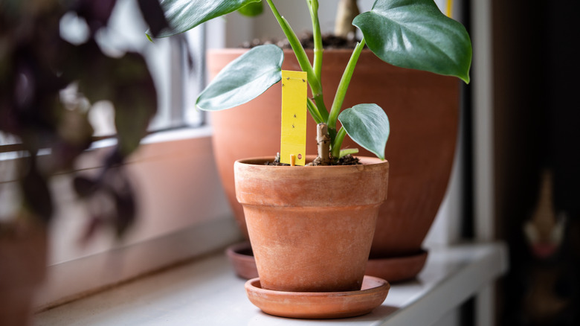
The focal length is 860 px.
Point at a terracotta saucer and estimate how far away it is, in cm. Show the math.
Location: (320, 300)
Opposite edges: (251, 301), (385, 297)
Size in pixels = sqrt((385 - 251)^2 + (301 - 297)^2) = 134 px
Real size: about 10.1 cm
Depth = focal length * real size / size in pixels = 860 * 10.1 / 134 = 64.8 cm
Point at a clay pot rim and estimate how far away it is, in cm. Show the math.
Location: (308, 159)
Opposite edges: (234, 162), (387, 162)
Size in pixels = 387 - 234 = 153 px
Real size: about 12.5 cm
Depth = focal length * real size / size in pixels = 860 * 12.5 / 153 = 70.3 cm
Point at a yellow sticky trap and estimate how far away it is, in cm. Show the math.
Location: (294, 117)
Opposite edges: (293, 164), (294, 71)
Size in pixels = sqrt((294 - 293)^2 + (164 - 71)^2) = 93 px
Real size: about 7.0 cm
Depth = focal length * real size / size in pixels = 860 * 7.0 / 93 = 64.7 cm
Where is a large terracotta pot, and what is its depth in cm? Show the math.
Location: (404, 149)
Opposite edges: (212, 114), (450, 161)
Size in pixels = sqrt((450 - 212)^2 + (161 - 114)^2) = 243 px
Real size: about 21.8 cm
Depth = focal length * real size / size in pixels = 860 * 21.8 / 243 = 77.2 cm
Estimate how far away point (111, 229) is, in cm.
45.2
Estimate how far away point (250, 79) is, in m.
0.640
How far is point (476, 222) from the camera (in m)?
1.038
